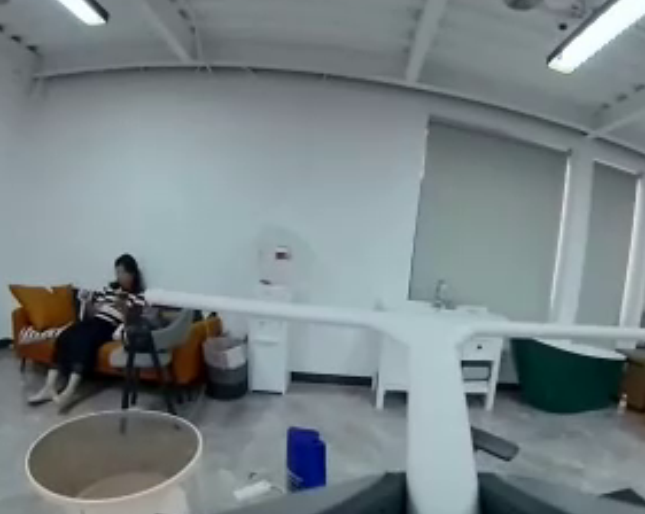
(1) What's the range from the camera to point (636, 157)?
Solution: 2.72 metres
(2) I want to know how far point (148, 150) is from the camera.
Solution: 3.10 metres
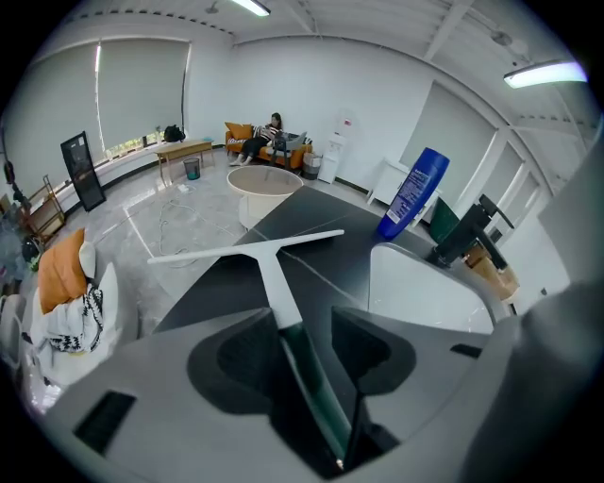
(3) What's the range from the camera to point (393, 261)?
Solution: 0.23 metres
(4) I want to know how far point (407, 162) is from the camera.
Solution: 2.01 metres
